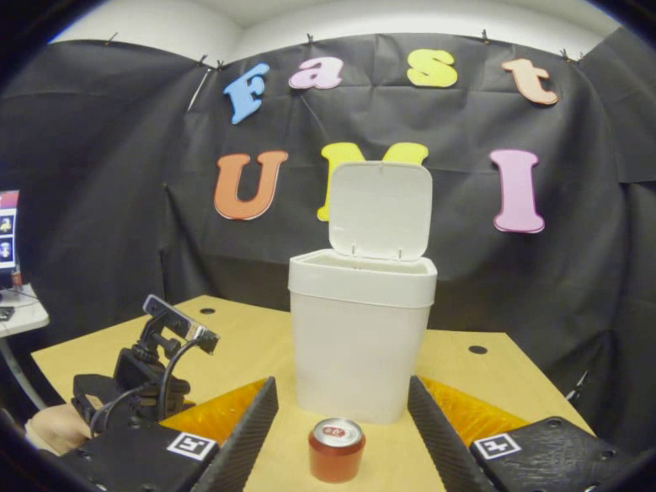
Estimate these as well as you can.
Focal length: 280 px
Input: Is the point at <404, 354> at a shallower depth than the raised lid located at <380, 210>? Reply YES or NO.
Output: YES
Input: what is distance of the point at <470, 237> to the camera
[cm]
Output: Somewhere near 73.4 cm.
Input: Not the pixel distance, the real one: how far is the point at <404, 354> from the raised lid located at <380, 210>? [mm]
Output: I get 303 mm.
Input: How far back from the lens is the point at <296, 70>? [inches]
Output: 37.1 in from the camera.
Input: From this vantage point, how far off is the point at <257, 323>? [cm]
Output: 78.0 cm or so.
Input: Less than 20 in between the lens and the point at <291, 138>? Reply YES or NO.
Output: NO
